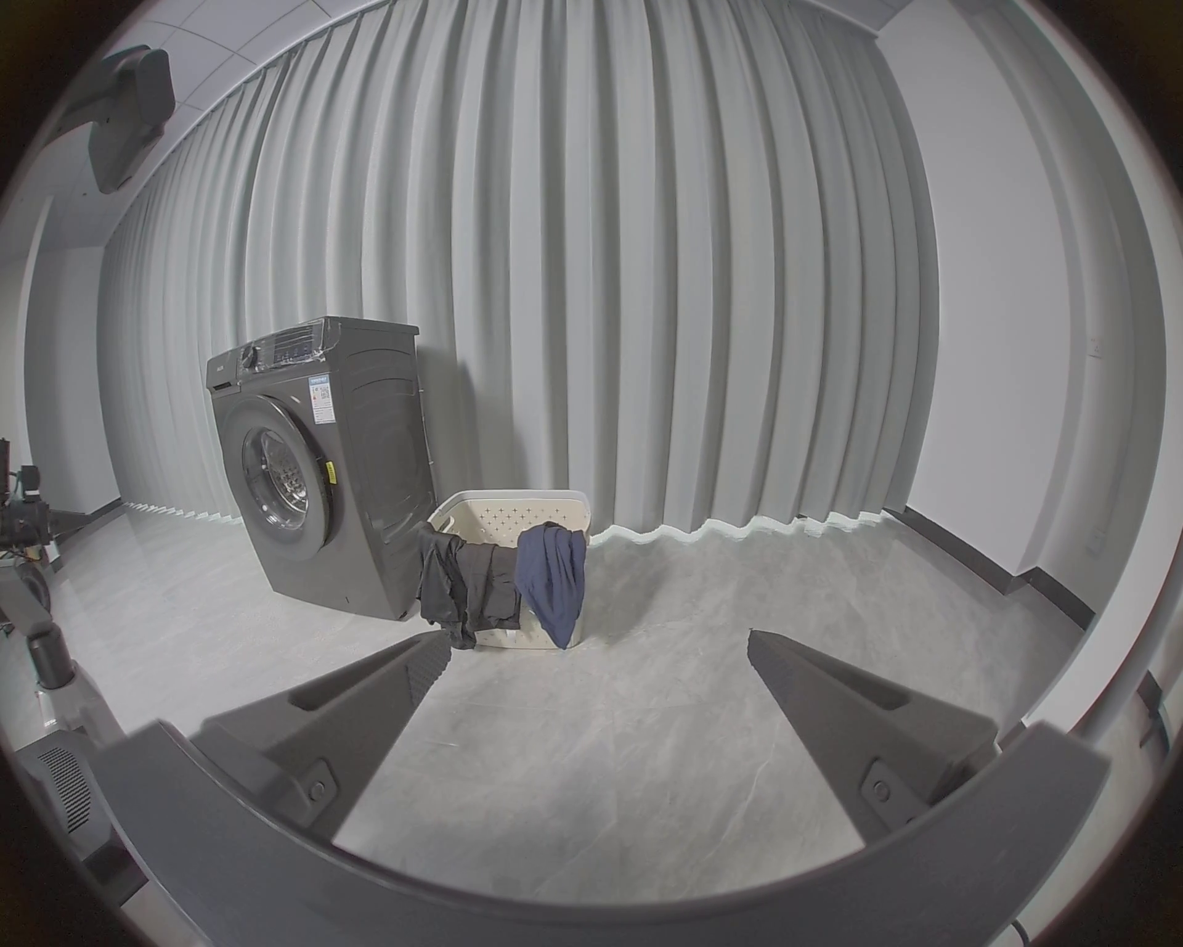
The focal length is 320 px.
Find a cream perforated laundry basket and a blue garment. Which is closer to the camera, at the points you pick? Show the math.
Cream perforated laundry basket: pixel (474, 514), depth ≈ 89.9 cm
Blue garment: pixel (548, 577), depth ≈ 61.1 cm
Compare the depths: 61.1 < 89.9
Closer: blue garment
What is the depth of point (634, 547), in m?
1.243
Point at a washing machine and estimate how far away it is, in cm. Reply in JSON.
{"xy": [318, 412], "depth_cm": 60.2}
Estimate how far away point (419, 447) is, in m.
0.982
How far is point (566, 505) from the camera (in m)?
0.889
